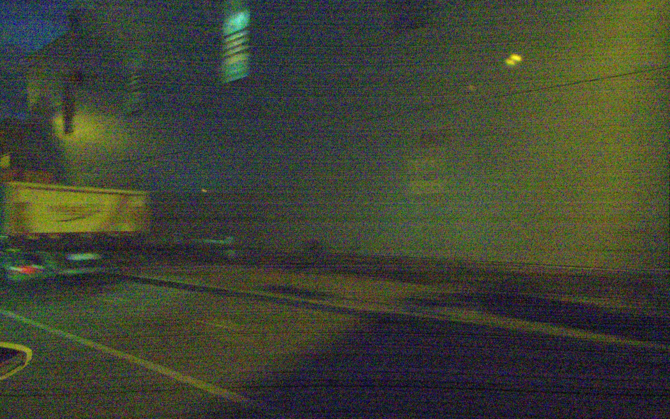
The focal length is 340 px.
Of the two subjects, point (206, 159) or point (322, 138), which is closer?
point (322, 138)

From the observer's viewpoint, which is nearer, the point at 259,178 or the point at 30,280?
the point at 30,280

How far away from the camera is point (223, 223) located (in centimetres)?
1305

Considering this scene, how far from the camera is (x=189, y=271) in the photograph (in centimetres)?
913

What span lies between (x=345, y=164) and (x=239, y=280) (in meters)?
4.48

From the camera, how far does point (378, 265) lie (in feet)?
28.8

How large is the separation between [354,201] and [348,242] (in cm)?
119

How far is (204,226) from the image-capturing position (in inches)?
536

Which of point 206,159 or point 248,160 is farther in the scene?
point 206,159

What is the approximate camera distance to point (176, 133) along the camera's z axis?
47.6ft

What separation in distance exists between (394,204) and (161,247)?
9982 millimetres

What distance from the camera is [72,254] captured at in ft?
23.7

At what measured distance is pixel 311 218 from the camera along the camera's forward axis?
35.7 ft

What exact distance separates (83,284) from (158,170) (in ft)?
26.6

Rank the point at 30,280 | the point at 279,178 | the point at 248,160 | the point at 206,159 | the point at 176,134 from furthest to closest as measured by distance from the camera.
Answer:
the point at 176,134, the point at 206,159, the point at 248,160, the point at 279,178, the point at 30,280

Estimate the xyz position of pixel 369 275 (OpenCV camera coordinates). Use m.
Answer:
(0.78, 1.31, 7.88)

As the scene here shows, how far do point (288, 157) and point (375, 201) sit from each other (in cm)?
350

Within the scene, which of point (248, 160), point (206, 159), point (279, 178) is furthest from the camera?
point (206, 159)

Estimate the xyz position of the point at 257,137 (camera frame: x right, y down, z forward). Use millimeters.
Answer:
(-2744, -2643, 12064)

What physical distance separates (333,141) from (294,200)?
2263mm

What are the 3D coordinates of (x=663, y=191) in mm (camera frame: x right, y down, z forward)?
(3201, -227, 3346)

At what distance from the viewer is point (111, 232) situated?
780 centimetres

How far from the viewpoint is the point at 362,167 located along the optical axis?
990 centimetres
